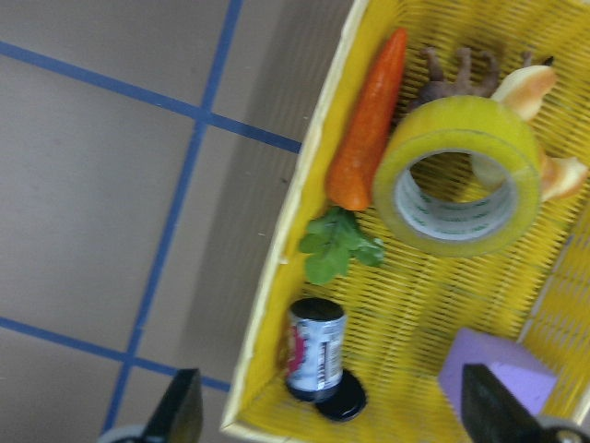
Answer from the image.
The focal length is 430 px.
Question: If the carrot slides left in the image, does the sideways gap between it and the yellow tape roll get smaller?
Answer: no

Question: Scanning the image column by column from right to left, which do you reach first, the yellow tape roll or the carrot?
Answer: the yellow tape roll

